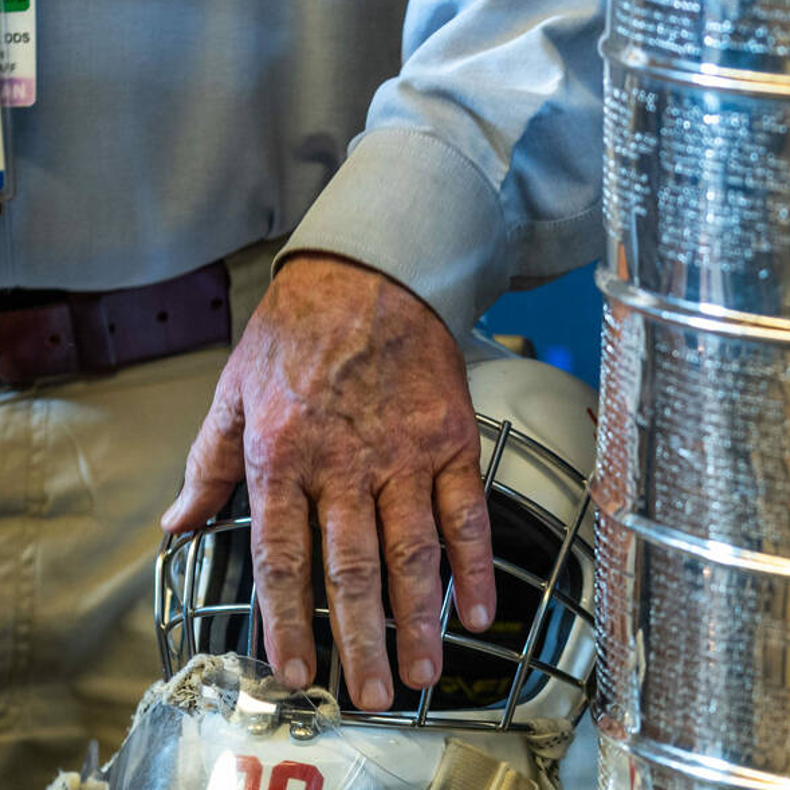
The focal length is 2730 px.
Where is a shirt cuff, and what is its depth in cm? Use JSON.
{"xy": [415, 223], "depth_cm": 108.7}
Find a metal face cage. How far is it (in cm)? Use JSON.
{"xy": [474, 664], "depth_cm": 114.9}
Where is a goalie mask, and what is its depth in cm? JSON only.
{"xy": [334, 766], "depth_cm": 102.9}
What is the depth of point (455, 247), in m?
1.108
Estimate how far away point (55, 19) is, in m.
1.281
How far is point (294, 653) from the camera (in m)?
1.042
